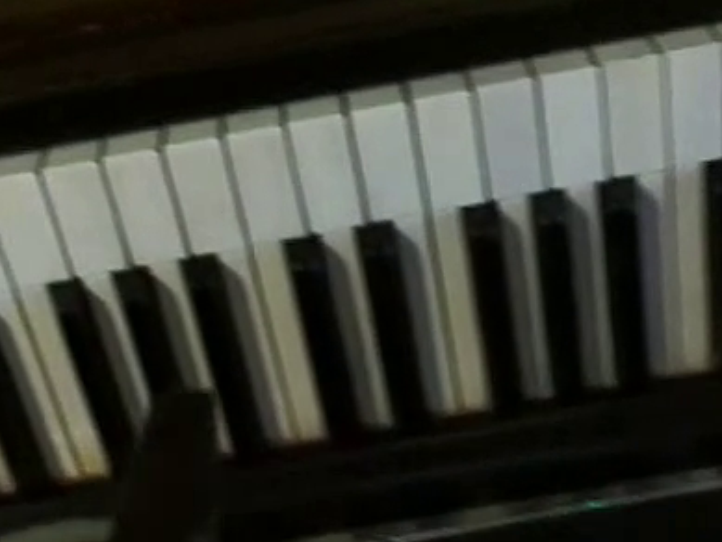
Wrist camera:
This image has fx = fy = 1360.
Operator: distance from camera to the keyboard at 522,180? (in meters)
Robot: About 0.523 meters from the camera.
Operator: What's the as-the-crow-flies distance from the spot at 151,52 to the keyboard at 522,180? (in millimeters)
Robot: Best guess: 152 millimeters.
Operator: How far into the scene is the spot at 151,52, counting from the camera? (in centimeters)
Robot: I'd say 52.7 centimeters.
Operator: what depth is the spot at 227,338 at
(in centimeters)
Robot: 54.8 centimeters, roughly.
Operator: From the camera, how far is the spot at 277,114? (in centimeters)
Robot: 51.1 centimeters, roughly.
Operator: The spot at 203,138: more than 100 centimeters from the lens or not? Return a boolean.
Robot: false
